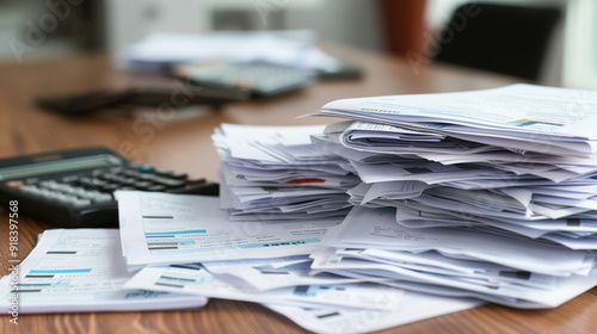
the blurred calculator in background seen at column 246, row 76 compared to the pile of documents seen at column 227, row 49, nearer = blurred calculator in background
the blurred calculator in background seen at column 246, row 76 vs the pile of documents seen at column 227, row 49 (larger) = pile of documents
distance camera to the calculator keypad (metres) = 1.0
